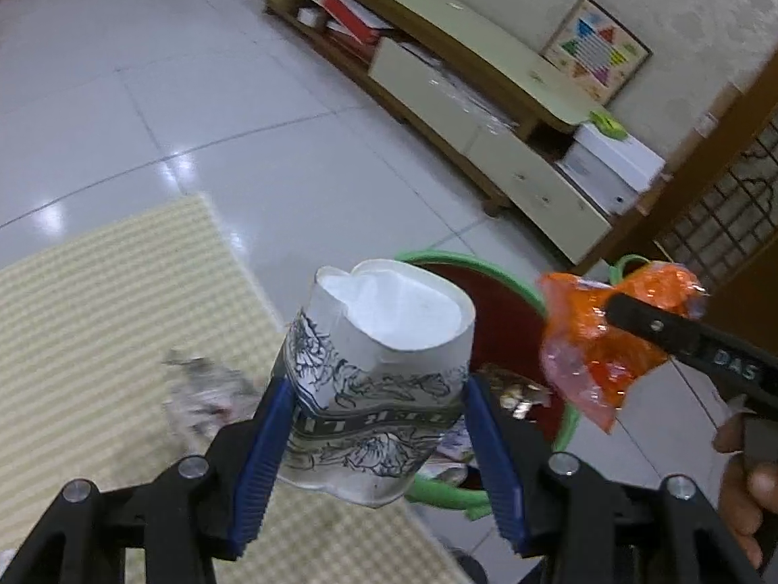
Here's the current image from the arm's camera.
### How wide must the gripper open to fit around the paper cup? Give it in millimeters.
52 mm.

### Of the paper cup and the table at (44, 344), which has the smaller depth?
The paper cup.

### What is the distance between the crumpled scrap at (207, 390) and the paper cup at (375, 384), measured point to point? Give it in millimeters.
180 mm.

